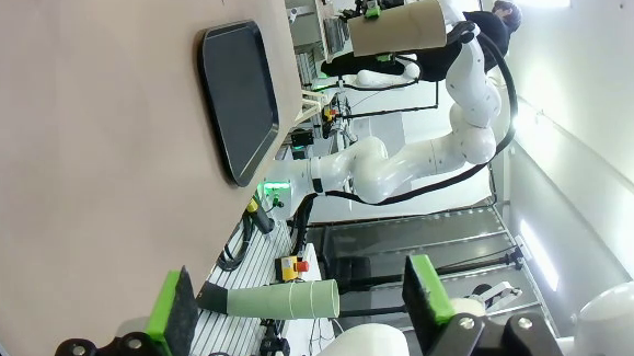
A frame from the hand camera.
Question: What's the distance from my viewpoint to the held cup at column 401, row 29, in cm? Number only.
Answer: 63.8

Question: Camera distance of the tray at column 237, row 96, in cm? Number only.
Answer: 74.2

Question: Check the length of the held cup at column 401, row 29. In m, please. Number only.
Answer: 0.163

